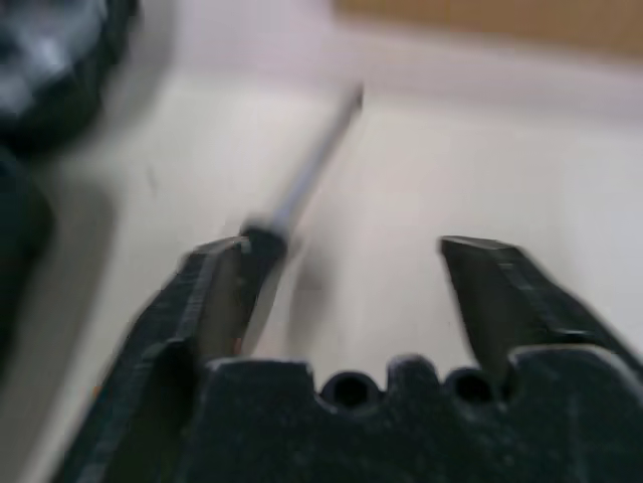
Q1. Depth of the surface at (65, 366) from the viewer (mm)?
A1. The surface at (65, 366) sits about 128 mm away.

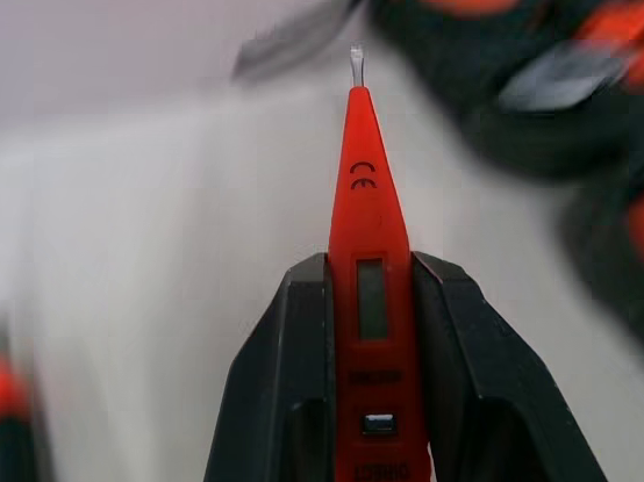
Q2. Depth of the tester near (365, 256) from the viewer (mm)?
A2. The tester near (365, 256) sits about 87 mm away.

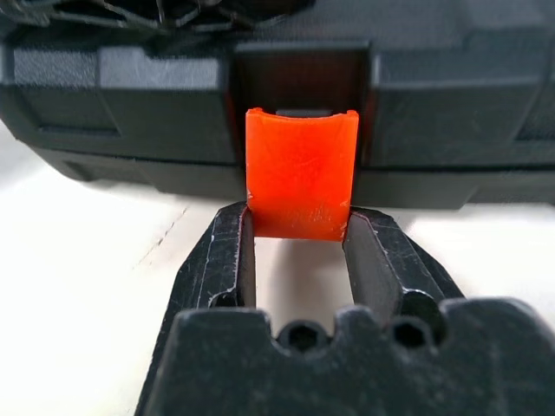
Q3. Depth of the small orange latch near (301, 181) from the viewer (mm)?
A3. The small orange latch near (301, 181) sits about 92 mm away.

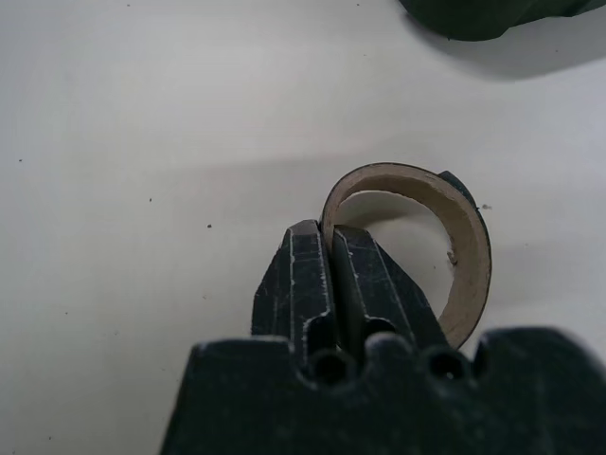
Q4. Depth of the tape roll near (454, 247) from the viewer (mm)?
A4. The tape roll near (454, 247) sits about 115 mm away.

